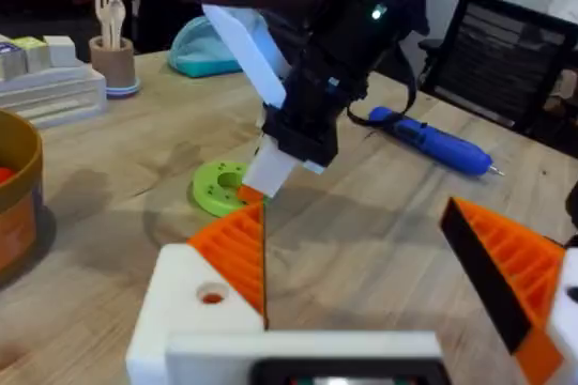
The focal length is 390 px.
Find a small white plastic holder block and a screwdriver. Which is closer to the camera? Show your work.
Small white plastic holder block: at (62, 46), depth ≈ 48.6 cm
Screwdriver: at (445, 148), depth ≈ 60.7 cm
Compare the depths: 48.6 < 60.7
Closer: small white plastic holder block
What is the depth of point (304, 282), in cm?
37.0
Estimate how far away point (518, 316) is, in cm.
11.3
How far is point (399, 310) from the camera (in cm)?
36.9
